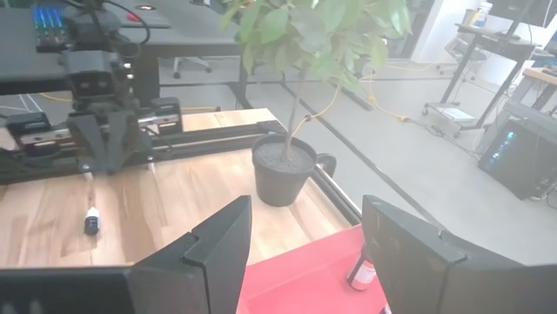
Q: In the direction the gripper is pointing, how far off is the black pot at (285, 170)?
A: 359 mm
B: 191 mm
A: A: 359 mm
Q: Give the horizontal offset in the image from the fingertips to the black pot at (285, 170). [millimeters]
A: Left by 7 mm
